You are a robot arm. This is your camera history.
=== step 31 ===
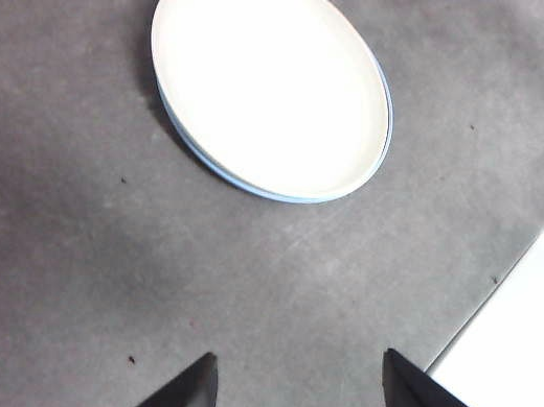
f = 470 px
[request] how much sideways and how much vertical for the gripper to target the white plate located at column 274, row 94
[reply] Left: 24 millimeters, up: 55 millimeters.
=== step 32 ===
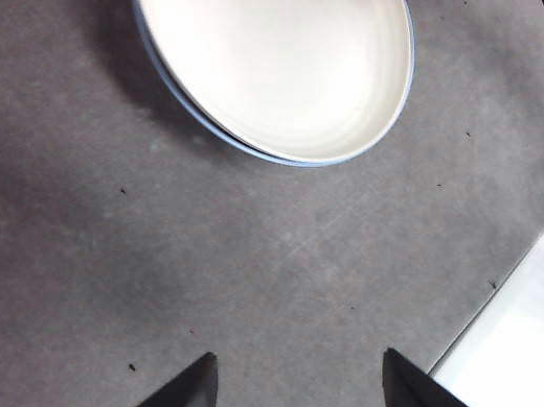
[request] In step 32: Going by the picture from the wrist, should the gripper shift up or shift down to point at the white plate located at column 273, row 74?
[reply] Up.
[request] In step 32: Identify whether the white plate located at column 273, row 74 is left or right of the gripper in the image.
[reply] Left.
